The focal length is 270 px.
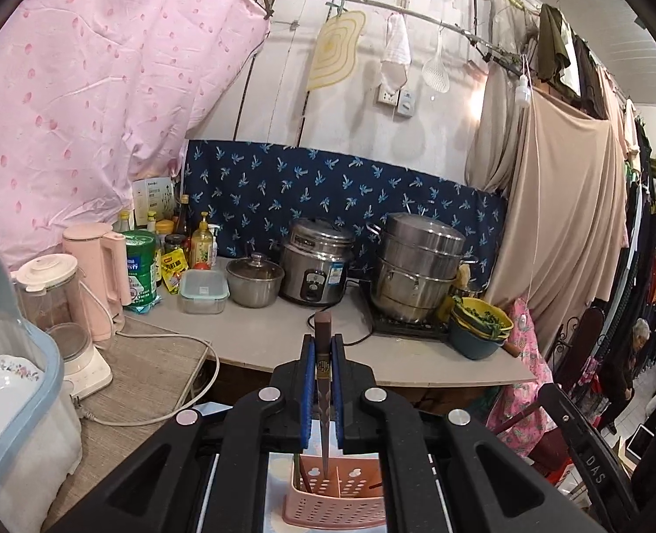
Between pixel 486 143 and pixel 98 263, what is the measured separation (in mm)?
1486

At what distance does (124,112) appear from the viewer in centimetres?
50.4

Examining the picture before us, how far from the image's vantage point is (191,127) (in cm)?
88.1

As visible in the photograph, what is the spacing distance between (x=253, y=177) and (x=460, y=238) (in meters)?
0.806

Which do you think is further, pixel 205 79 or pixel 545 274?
pixel 545 274

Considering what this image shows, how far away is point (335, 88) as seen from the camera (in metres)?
1.006

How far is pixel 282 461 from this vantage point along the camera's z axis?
388 mm

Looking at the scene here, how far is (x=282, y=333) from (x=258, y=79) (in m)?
1.065

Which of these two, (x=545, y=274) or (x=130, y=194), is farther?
(x=545, y=274)

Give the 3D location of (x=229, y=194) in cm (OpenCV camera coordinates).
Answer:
(-41.3, -30.4, 105.1)

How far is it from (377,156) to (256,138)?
1.769ft

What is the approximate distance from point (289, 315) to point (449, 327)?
21.58 inches

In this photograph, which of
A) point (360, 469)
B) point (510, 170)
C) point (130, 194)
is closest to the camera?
point (360, 469)

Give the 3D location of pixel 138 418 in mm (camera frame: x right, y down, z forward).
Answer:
(-318, 254, 316)

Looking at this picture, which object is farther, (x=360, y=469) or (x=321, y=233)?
(x=321, y=233)

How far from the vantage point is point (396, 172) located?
3.380ft

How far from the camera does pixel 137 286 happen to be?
59.6 centimetres

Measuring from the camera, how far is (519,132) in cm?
91.1

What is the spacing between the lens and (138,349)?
0.467 metres

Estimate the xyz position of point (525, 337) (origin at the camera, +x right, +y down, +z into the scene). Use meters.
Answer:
(0.844, 0.298, 0.899)

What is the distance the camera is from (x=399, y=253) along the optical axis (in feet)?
2.602

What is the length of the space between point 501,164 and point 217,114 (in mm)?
1319

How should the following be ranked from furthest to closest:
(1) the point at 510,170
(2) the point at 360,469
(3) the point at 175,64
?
(1) the point at 510,170
(3) the point at 175,64
(2) the point at 360,469
